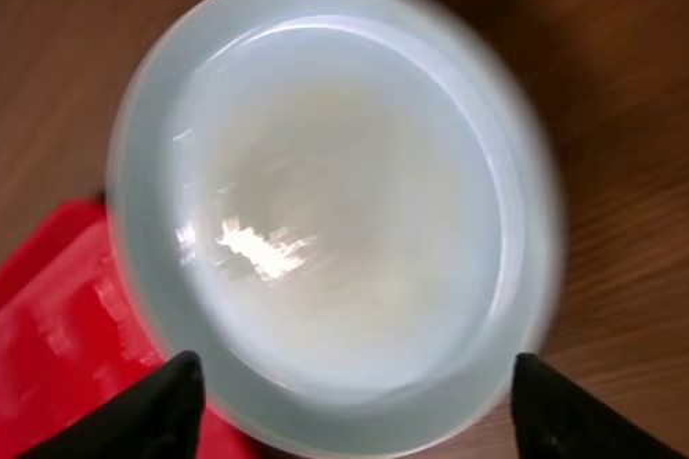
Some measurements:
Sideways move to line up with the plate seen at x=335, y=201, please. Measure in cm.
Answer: Looks like 0.9 cm to the left.
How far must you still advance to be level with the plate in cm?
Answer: About 9.4 cm.
